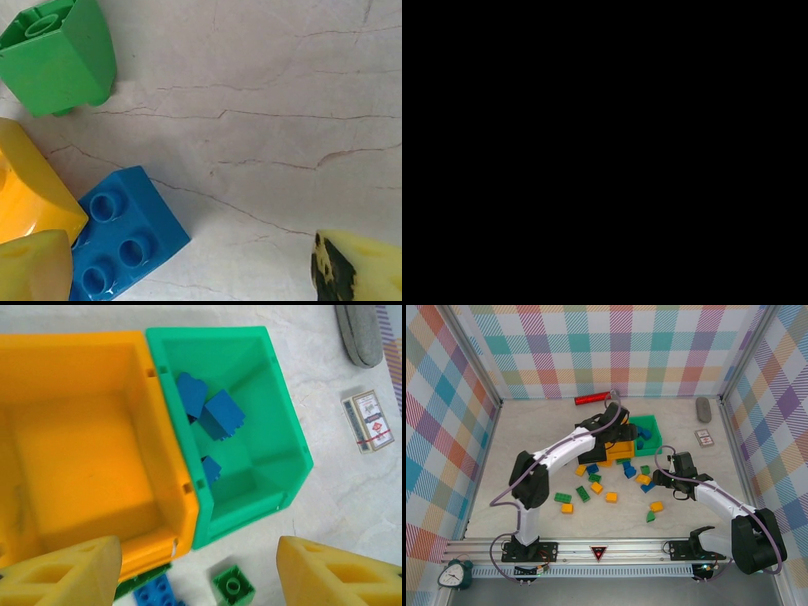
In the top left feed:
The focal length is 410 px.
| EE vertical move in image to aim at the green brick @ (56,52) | up |
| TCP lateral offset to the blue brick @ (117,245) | left by 2.2 centimeters |
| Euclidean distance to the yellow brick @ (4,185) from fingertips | 6.4 centimeters |
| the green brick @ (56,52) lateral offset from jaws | left by 4.2 centimeters |
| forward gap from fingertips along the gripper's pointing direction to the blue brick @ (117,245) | 2.4 centimeters |
